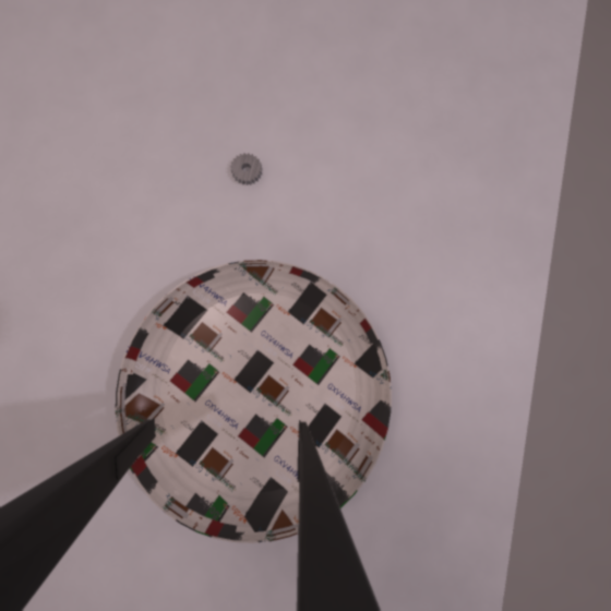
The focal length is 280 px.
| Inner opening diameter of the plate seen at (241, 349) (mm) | 230 |
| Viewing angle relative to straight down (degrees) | 8 |
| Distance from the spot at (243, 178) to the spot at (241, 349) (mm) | 169 |
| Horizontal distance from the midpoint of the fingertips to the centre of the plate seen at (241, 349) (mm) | 14 |
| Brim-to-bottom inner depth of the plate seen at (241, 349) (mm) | 23 |
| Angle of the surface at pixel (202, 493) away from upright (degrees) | 59 |
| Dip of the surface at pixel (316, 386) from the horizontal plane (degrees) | 0 |
